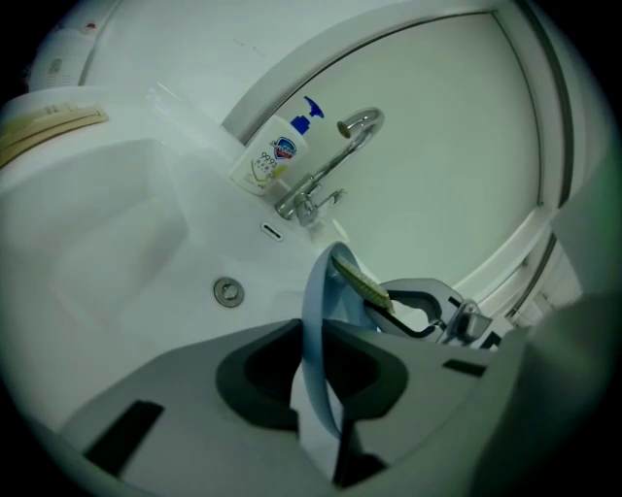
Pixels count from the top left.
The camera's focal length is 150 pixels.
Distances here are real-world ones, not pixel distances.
[request] What's the straight distance from the spot at pixel (305,180) over to the spot at pixel (371,237)?
[reply] About 17in apart.
[request] Work out how far the spot at pixel (361,122) is from the camera's viewpoint.
[reply] It's about 5in away.
[request] Tell which is farther away: the spot at pixel (380,259) or the round metal drain.
[reply] The spot at pixel (380,259) lies farther out.
